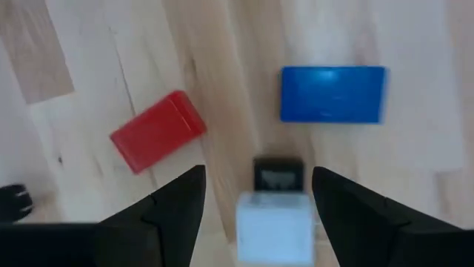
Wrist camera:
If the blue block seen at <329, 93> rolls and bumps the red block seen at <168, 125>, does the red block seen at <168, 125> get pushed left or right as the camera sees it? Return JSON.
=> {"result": "left"}
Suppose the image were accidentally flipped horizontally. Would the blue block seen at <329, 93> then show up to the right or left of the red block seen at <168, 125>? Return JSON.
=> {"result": "left"}
